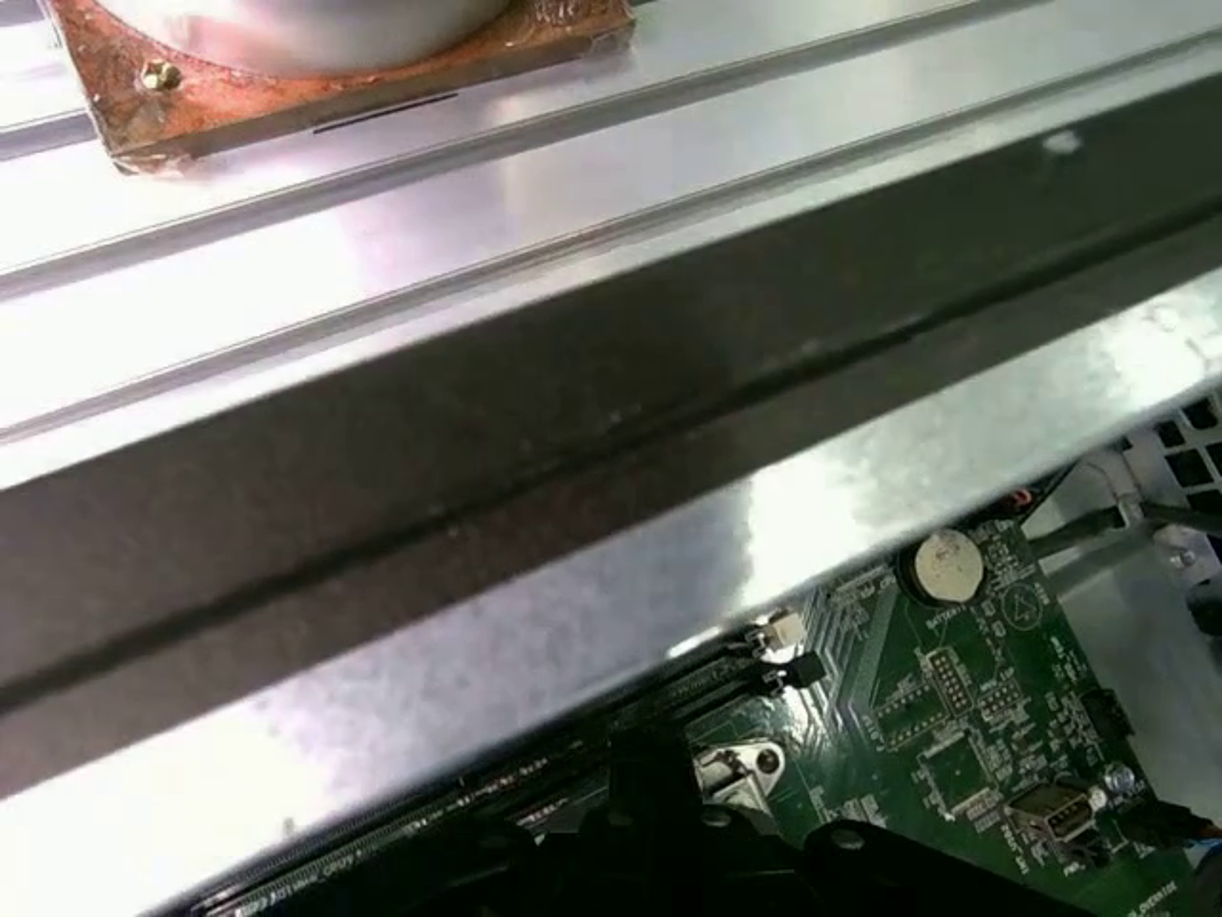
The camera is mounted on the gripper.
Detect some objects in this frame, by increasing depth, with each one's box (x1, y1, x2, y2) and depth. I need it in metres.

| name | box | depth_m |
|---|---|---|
| green circuit board | [689, 522, 1191, 917] | 0.194 |
| copper plate | [48, 0, 634, 172] | 0.203 |

